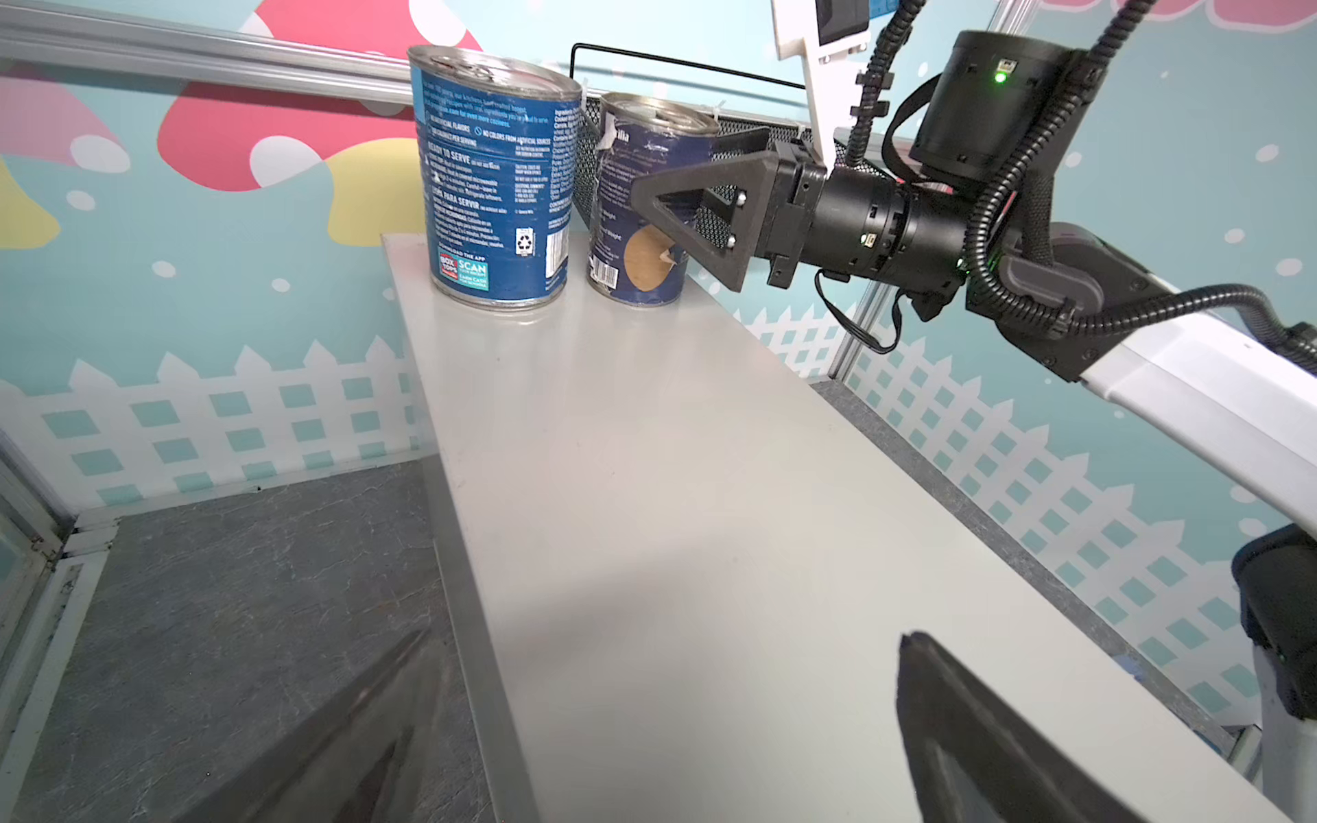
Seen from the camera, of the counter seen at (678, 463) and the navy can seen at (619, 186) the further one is the navy can.
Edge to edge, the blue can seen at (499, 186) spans 7.7cm.
